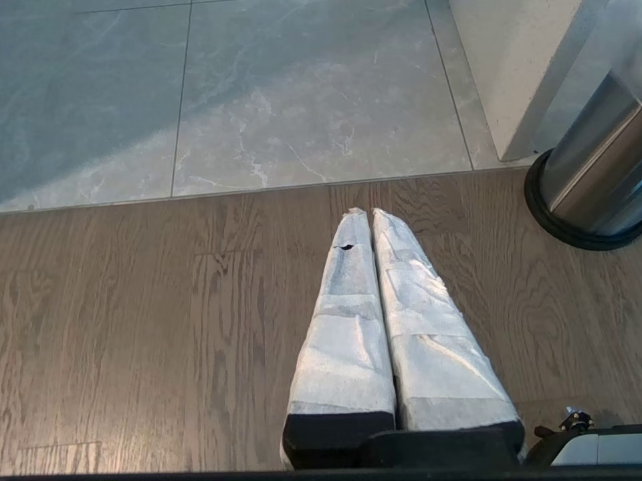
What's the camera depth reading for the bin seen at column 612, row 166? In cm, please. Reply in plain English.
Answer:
That's 63.4 cm.
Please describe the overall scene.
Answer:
The camera looks down at an indoor floor where brown wood-patterned boards meet grey marbled tiles. Two tapered gripper fingers wrapped in worn, whitish material extend from the bottom of the view. A shiny cylindrical object with a black base stands at the right, near a pale wall or panel.
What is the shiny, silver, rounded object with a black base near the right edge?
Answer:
It appears to be a metal bin, only partly in view.
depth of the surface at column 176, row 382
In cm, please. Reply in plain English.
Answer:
About 71.0 cm.
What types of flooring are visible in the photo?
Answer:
Brown wood-look flooring and grey tile.
